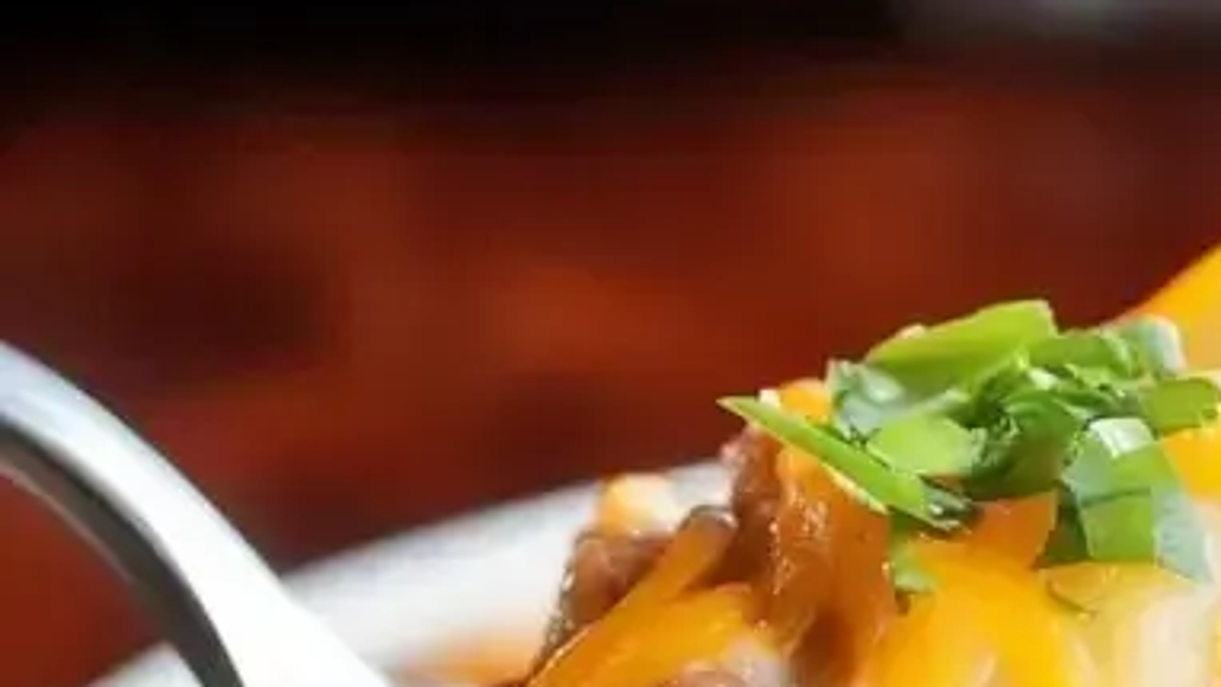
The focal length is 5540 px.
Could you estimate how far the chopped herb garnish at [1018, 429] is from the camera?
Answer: 0.262 m.
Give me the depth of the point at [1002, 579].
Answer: 0.256 m.
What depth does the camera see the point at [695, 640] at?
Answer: 0.257 m.
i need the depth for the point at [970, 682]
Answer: 0.253 m.
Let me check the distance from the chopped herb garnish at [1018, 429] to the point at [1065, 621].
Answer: 0.013 m.
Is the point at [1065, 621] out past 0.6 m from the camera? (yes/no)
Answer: No.
